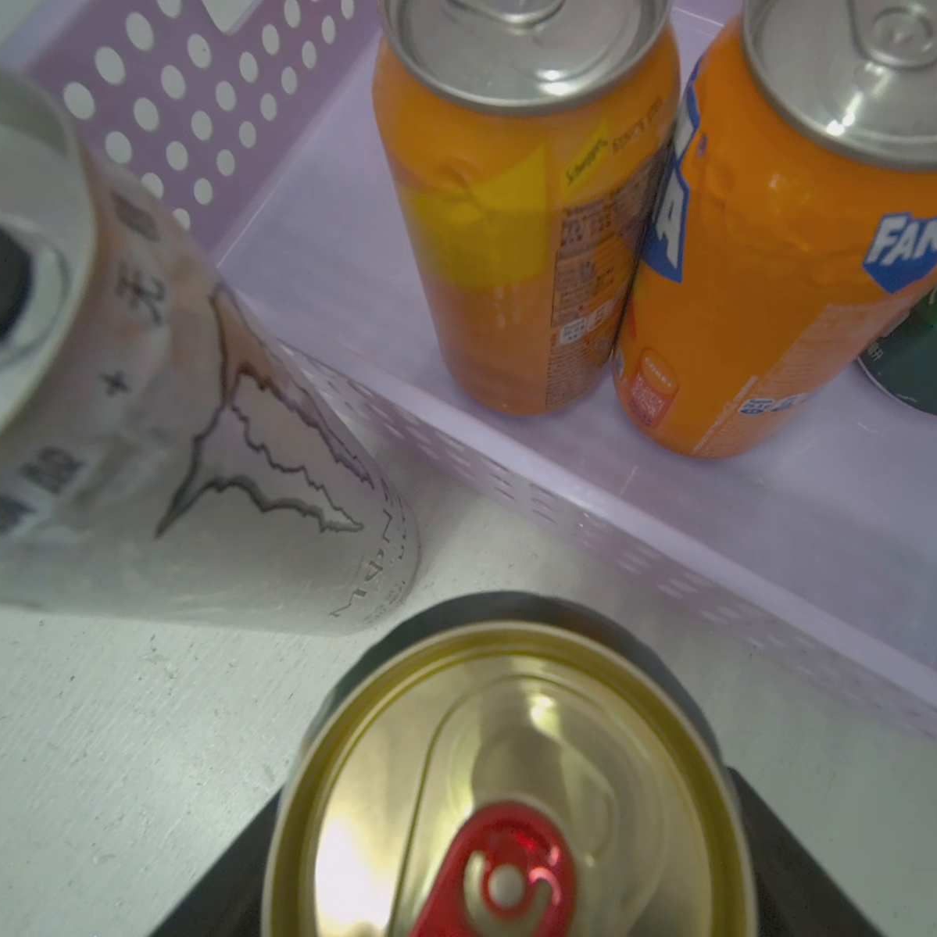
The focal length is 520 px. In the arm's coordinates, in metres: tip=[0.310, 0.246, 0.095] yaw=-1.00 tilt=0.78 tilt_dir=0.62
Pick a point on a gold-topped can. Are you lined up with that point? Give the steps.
Gold-topped can: at (509, 788)
Going straight down, the gripper lands at: (485, 790)
Offset right in the image ≈ 0.005 m
Offset up in the image ≈ 0.006 m
Image right, in the arm's axes = (cos(yaw), sin(yaw)) = (cos(-1.00), sin(-1.00)) = (0.540, -0.841)
Image up, in the arm's axes = (-sin(yaw), cos(yaw)) = (0.841, 0.540)
Move = offset right · image right + offset up · image up = 0.005 · (0.540, -0.841) + 0.006 · (0.841, 0.540) = (0.008, -0.001) m
Goal = tip + move = (0.310, 0.246) + (0.008, -0.001) = (0.318, 0.245) m
Distance to move = √(0.008² + (-0.001)²) = 0.008 m
Lined up (within 0.02 m)? 0.008 < 0.02, so yes
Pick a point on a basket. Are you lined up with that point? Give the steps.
Basket: at (858, 548)
Going straight down, the gripper lands at: (485, 790)
Offset right in the image ≈ 0.126 m
Offset up in the image ≈ 0.059 m
Image right, in the arm's axes = (cos(yaw), sin(yaw)) = (cos(-1.00), sin(-1.00)) = (0.540, -0.841)
Image up, in the arm's axes = (-sin(yaw), cos(yaw)) = (0.841, 0.540)
Move = offset right · image right + offset up · image up = 0.126 · (0.540, -0.841) + 0.059 · (0.841, 0.540) = (0.118, -0.074) m
Goal = tip + move = (0.310, 0.246) + (0.118, -0.074) = (0.428, 0.172) m
Distance to move = √(0.118² + (-0.074)²) = 0.139 m
Lined up (within 0.02 m)? 0.139 ≥ 0.02, so no
